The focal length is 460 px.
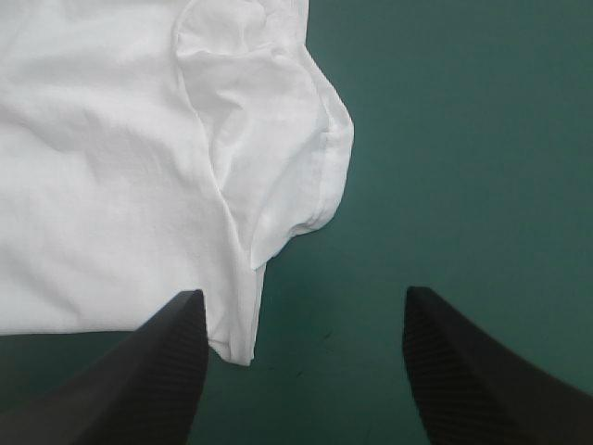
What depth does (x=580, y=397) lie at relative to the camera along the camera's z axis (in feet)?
0.23

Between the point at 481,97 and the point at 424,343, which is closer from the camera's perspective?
the point at 424,343

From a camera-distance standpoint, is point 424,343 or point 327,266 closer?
point 424,343

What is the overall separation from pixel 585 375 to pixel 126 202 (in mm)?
343

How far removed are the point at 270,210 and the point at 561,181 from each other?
0.707 feet

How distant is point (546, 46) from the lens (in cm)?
35.3

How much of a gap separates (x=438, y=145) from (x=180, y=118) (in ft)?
0.62

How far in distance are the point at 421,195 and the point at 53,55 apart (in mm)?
284

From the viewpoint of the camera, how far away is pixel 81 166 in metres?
0.32

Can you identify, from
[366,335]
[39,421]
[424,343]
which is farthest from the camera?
[366,335]

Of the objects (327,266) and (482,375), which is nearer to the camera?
(482,375)

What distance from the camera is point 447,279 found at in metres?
0.33

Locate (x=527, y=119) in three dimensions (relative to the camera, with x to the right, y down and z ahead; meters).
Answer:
(0.174, -0.061, 0.345)

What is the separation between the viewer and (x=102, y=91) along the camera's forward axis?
0.33 metres

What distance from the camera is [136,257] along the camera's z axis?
1.040 feet

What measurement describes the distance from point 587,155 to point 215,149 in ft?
0.90

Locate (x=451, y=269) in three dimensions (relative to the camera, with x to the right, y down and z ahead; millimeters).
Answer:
(112, 49, 329)

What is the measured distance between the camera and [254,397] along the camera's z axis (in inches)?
12.27

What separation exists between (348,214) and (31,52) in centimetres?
25.6

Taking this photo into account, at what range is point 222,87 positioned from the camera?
0.34 metres

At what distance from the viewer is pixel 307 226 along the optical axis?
327 millimetres

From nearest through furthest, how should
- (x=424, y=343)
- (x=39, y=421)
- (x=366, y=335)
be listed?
(x=39, y=421)
(x=424, y=343)
(x=366, y=335)

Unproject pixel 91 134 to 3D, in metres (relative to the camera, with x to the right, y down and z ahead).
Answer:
(-0.144, -0.047, 0.326)
